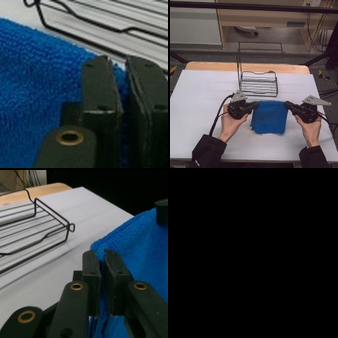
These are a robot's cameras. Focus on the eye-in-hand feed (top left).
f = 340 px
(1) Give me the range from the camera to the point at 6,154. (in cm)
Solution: 16.1 centimeters
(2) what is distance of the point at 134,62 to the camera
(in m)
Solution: 0.108 meters
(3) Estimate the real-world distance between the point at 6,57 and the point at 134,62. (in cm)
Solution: 6.6 centimeters
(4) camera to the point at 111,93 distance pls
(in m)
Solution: 0.083 meters
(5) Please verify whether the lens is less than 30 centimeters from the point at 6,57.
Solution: Yes
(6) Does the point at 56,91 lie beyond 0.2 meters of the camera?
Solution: No
